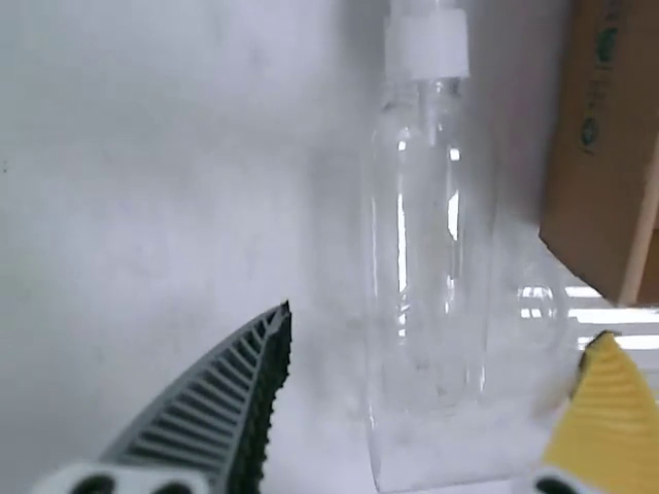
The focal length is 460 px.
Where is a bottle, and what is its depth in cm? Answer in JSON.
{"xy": [428, 170], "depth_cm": 16.3}
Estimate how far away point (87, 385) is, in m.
0.19
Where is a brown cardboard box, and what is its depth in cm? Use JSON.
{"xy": [600, 223], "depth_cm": 12.3}
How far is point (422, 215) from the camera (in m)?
0.17
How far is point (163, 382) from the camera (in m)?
0.19
